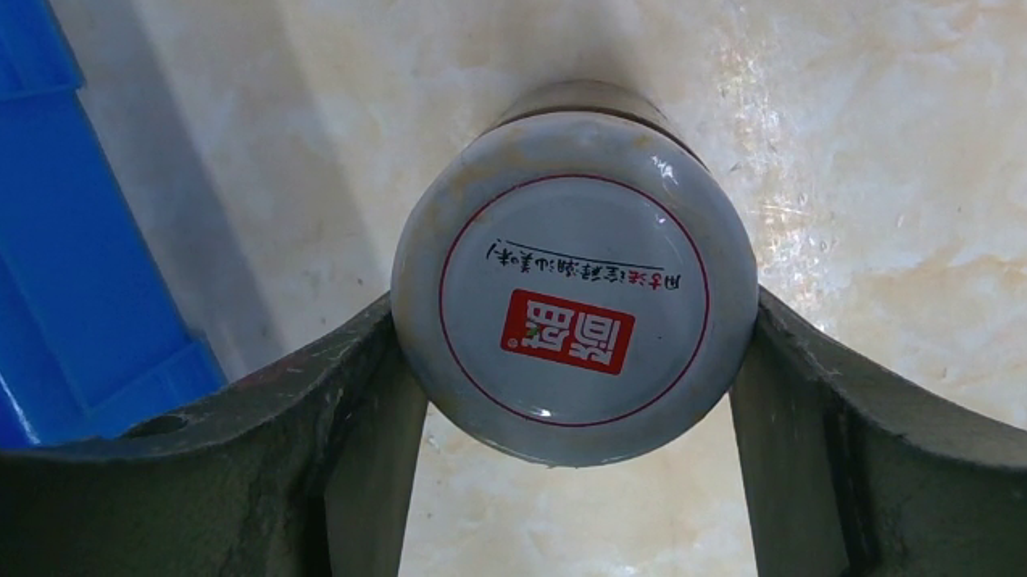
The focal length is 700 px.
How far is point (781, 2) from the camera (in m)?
0.197
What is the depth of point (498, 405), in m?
0.118
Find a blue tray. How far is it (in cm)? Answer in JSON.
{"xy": [57, 350], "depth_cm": 15.8}
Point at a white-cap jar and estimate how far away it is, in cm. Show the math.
Position in the image: (574, 274)
Endpoints: (439, 406), (710, 175)
Size in pixels = √((710 − 439)² + (406 − 175)²) = 356 px
True size ≈ 6.0 cm
Depth = focal length × true size / size in pixels = 700 × 6.0 / 356 = 11.8 cm
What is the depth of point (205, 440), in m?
0.066
